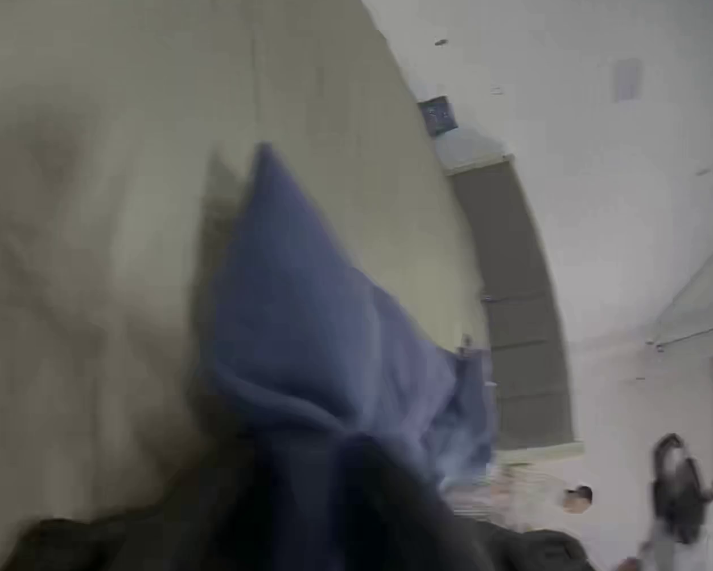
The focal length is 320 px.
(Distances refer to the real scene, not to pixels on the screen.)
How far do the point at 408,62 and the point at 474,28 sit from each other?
0.28 meters

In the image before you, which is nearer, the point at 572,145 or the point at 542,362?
the point at 542,362

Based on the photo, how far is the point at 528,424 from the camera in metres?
0.84

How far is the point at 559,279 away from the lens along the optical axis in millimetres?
1830

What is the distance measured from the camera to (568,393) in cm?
83.1

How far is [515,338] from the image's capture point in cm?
97.0

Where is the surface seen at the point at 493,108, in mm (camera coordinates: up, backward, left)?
(711, -1135, -580)

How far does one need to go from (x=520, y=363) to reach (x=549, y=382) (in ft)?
0.37

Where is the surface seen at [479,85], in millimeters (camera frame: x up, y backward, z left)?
(754, -1044, -496)

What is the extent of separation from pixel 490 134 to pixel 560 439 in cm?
120.0

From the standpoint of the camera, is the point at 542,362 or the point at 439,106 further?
the point at 439,106

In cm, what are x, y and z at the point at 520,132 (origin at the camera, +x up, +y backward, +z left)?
(66.5, -123.0, -74.6)

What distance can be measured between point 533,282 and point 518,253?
4.94 inches

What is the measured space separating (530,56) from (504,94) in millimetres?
201

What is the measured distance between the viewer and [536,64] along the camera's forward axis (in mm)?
922

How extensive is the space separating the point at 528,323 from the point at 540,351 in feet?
0.32

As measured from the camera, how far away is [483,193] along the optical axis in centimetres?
125.2

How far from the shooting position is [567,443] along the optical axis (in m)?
0.76

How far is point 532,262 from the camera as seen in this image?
1.05 m

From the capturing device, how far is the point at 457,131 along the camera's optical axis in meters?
1.25
